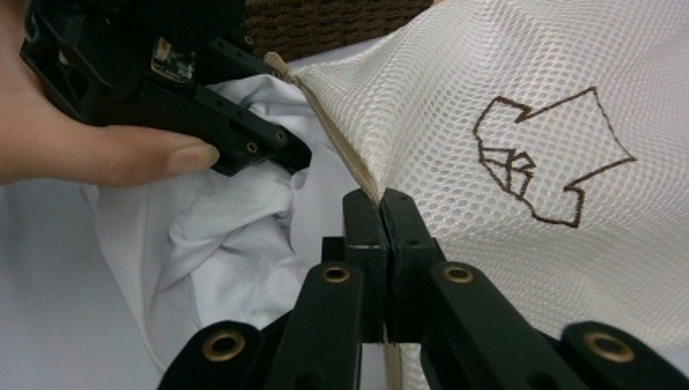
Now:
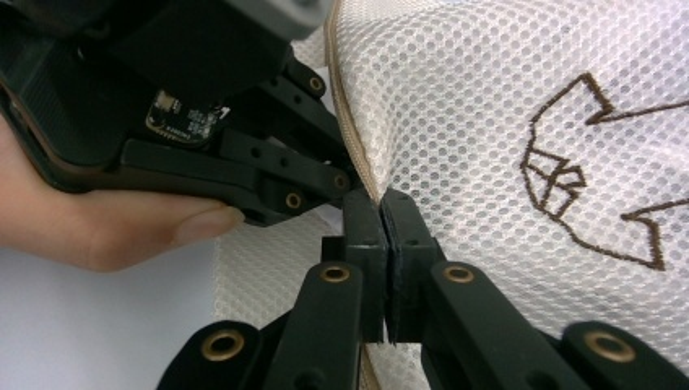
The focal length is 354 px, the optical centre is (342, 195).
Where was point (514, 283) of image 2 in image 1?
hidden
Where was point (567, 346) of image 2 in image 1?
on the gripper
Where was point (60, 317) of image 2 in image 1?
[115, 299]
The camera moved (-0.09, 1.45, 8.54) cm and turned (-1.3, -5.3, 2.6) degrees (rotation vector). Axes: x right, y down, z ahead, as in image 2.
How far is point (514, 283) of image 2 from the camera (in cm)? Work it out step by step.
Same point in image 1: hidden, so can't triangulate
Depth ≈ 13.0 cm
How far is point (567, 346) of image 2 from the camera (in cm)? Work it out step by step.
Same point in image 1: it moves with the camera, so can't triangulate
Depth ≈ 6.8 cm
